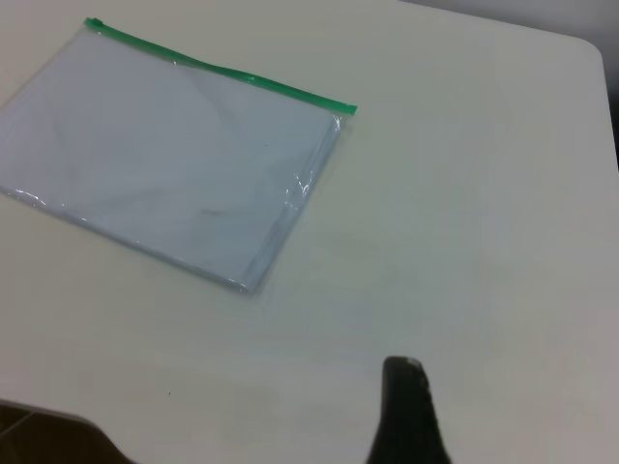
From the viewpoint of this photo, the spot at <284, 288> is 50.8 centimeters away.
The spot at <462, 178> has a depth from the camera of 58.8 centimeters.
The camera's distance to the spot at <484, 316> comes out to 50.9 centimeters.
